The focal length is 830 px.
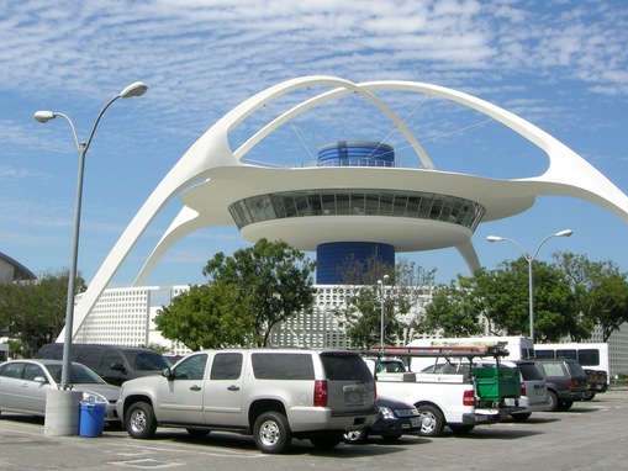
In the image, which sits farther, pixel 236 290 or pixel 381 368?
pixel 236 290

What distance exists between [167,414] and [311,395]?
3.40 metres

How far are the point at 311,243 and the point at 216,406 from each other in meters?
48.7

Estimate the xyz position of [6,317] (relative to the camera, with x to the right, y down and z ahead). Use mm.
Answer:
(-25791, 6894, 68821)

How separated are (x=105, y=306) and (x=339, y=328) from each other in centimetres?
1618

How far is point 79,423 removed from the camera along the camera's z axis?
16.9 m

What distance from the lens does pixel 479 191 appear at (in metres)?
57.7

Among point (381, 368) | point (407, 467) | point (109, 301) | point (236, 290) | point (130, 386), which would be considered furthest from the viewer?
point (109, 301)

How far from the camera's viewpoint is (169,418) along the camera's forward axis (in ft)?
52.9

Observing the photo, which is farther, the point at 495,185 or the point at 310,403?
the point at 495,185

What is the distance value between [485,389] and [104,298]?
40.5m

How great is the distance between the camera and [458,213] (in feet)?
197

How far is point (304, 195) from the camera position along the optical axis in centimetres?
5672

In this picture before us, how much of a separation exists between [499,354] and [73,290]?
962 centimetres

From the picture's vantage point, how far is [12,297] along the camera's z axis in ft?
223

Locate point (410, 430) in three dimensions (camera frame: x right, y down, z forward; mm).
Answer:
(2087, 4251, 18233)

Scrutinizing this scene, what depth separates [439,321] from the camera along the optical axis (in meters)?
49.9

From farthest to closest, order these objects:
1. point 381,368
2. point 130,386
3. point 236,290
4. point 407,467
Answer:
point 236,290, point 381,368, point 130,386, point 407,467

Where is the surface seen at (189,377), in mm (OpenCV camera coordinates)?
(-2409, 2756, 16011)

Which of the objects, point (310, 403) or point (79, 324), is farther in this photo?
point (79, 324)

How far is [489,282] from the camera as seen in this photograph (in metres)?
51.6

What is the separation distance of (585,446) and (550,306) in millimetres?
36147

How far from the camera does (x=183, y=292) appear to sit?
47254 mm
